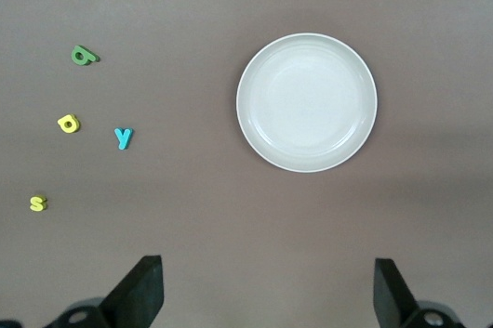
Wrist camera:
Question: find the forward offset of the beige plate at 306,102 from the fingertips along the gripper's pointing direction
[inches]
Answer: 14.7 in

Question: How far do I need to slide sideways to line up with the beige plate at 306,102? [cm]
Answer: right: 3.1 cm

